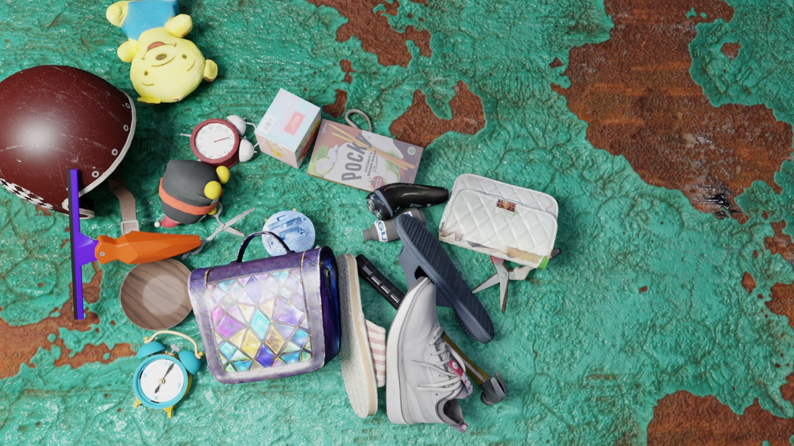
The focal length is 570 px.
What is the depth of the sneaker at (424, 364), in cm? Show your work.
Edges: (426, 277), (426, 423)
Actual span across the view ≈ 22.3 cm
Span in the image = 423 − 277 = 146 px
Depth = focal length × actual span / span in the image = 570 × 22.3 / 146 = 87.1 cm
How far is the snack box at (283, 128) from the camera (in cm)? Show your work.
Edges: (303, 99), (273, 157)
Actual span across the view ≈ 11.4 cm
Span in the image = √((303 − 273)² + (157 − 99)²) = 65 px
Depth = focal length × actual span / span in the image = 570 × 11.4 / 65 = 100.0 cm
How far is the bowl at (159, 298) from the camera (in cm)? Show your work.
Edges: (155, 261), (155, 330)
Actual span across the view ≈ 11.4 cm
Span in the image = 330 − 261 = 69 px
Depth = focal length × actual span / span in the image = 570 × 11.4 / 69 = 94.2 cm
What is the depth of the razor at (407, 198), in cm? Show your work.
Edges: (370, 211), (446, 188)
Actual span across the view ≈ 13.6 cm
Span in the image = √((446 − 370)² + (211 − 188)²) = 79 px
Depth = focal length × actual span / span in the image = 570 × 13.6 / 79 = 98.1 cm
